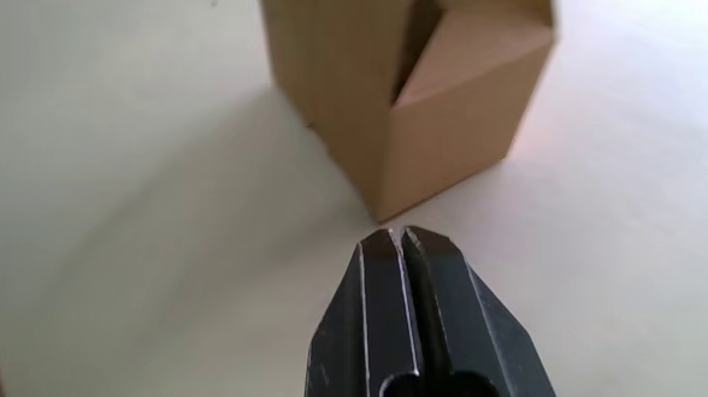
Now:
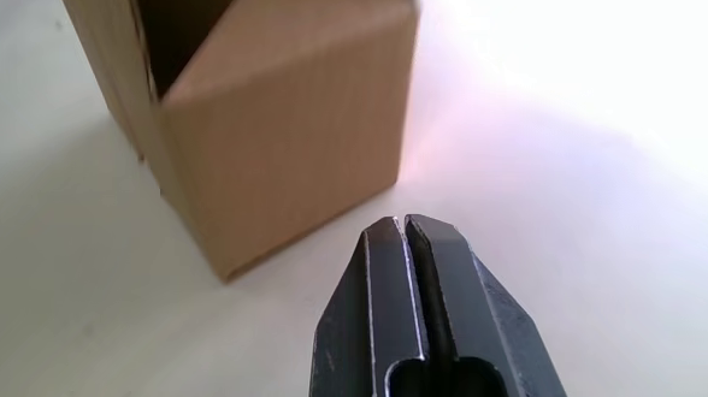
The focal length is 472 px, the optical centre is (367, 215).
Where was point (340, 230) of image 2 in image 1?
[460, 193]
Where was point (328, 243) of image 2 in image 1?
[453, 201]
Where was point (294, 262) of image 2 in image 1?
[430, 214]
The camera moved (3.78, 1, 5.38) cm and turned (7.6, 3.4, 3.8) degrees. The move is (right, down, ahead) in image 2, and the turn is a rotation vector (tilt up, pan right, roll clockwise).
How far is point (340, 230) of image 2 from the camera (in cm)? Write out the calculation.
In image 1: (460, 193)
Lens distortion: small
Corrected for the turn = (460, 193) rotated by (-7.6, -3.4, -3.8) degrees = (432, 250)
Shift in x = 432 − 340 = 92 px
Pixels from centre = 432 − 367 = 65 px
Depth = (focal length × move right − pixels from centre × move ahead) ÷ shift = (472 × 3.78 − 65 × 5.38) ÷ 92 = (1784.16 − 349.7) ÷ 92 = 1434.46 ÷ 92 = 15.6 cm
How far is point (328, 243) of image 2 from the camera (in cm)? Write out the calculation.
In image 1: (453, 201)
Lens distortion: small
Corrected for the turn = (453, 201) rotated by (-7.6, -3.4, -3.8) degrees = (426, 259)
Shift in x = 426 − 328 = 98 px
Pixels from centre = 426 − 367 = 59 px
Depth = (focal length × move right − pixels from centre × move ahead) ÷ shift = (472 × 3.78 − 59 × 5.38) ÷ 98 = (1784.16 − 317.42) ÷ 98 = 1466.74 ÷ 98 = 15.0 cm
